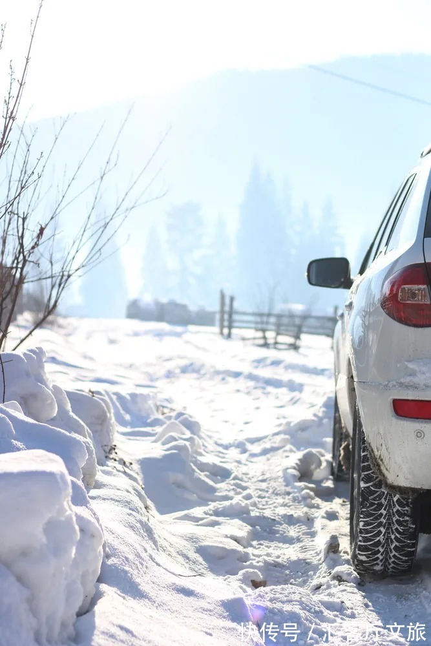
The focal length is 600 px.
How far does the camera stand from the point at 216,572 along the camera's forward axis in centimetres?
276

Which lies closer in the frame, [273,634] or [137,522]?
[273,634]

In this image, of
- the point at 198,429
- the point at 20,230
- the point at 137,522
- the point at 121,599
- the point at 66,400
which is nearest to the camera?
the point at 121,599

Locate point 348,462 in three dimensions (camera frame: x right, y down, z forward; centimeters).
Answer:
(80, 84, 360)

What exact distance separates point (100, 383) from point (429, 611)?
514cm

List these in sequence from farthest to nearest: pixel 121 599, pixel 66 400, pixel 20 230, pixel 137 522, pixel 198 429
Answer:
pixel 198 429 → pixel 20 230 → pixel 66 400 → pixel 137 522 → pixel 121 599

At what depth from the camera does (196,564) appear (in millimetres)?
2783

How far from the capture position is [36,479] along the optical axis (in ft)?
5.03

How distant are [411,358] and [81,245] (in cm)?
252

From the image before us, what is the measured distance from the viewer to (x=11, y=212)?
3.24m

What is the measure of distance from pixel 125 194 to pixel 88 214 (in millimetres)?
344

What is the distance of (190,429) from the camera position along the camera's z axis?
5.32 meters

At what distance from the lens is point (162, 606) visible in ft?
6.48

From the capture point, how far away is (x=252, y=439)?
19.7ft

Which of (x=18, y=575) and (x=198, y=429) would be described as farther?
(x=198, y=429)

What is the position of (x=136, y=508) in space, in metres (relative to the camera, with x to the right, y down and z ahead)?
(-0.37, 0.87, 2.80)

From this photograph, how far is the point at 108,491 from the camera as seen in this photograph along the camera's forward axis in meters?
2.83

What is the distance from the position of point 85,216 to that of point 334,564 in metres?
2.45

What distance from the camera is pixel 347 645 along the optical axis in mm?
2027

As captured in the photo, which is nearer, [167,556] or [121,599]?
[121,599]

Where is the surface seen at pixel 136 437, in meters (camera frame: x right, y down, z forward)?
(-0.66, 0.96, 5.03)

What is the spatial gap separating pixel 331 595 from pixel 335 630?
321mm

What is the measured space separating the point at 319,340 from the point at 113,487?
82.7 feet
